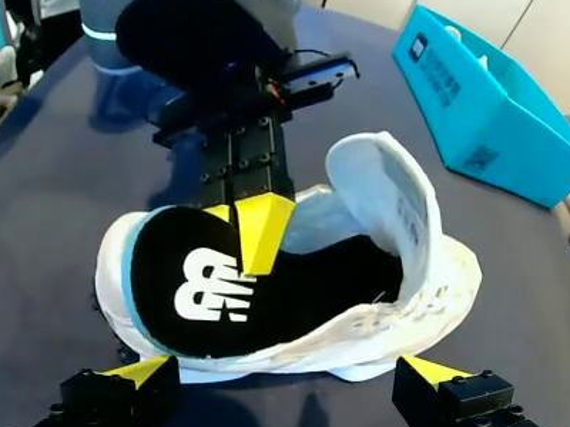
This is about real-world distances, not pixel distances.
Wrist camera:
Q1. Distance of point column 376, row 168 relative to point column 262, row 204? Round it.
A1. Approximately 2 in.

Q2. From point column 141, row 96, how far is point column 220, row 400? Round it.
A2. Approximately 14 in.

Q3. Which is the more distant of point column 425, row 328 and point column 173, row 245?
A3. Point column 425, row 328.

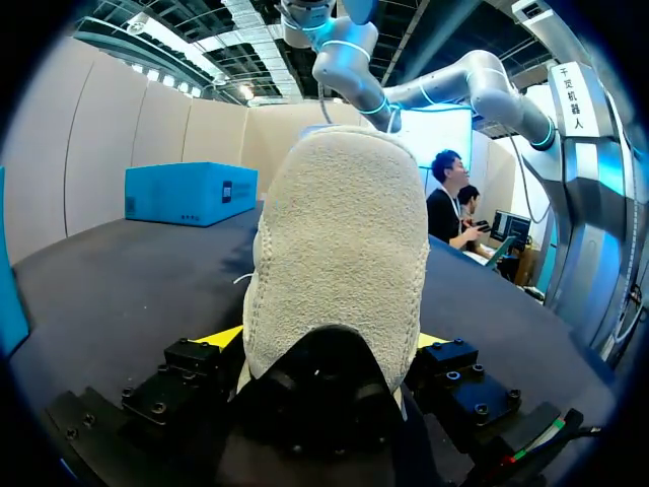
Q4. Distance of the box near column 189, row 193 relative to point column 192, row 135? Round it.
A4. Approximately 93 in.

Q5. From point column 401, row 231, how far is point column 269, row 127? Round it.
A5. Approximately 111 in.

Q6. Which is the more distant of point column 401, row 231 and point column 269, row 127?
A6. Point column 269, row 127.

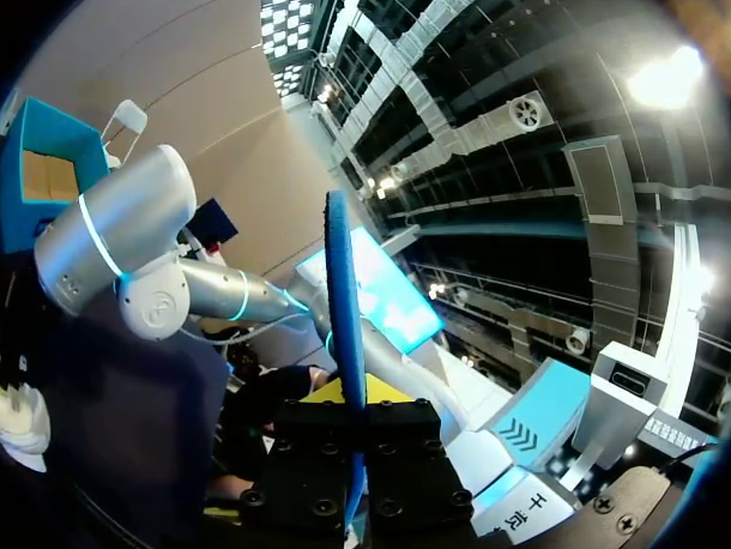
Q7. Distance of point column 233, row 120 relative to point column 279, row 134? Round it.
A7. Approximately 20 in.

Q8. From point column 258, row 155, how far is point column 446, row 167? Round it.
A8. Approximately 224 in.

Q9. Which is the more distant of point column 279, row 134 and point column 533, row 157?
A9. Point column 533, row 157.

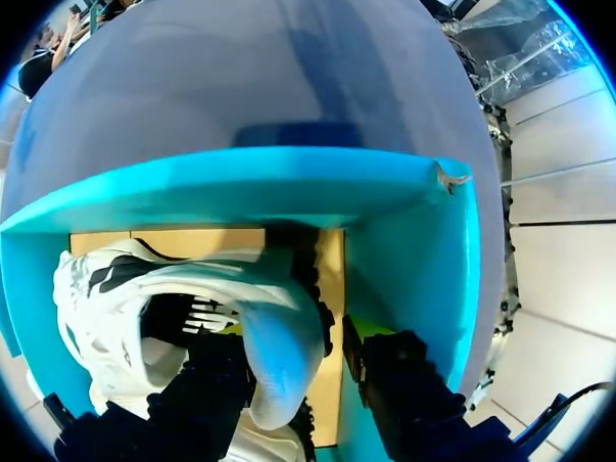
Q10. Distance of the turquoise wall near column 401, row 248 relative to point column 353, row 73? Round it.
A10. Approximately 8 in.

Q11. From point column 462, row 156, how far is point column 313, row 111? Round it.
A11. Approximately 7 in.

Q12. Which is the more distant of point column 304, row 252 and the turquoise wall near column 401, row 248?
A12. Point column 304, row 252.

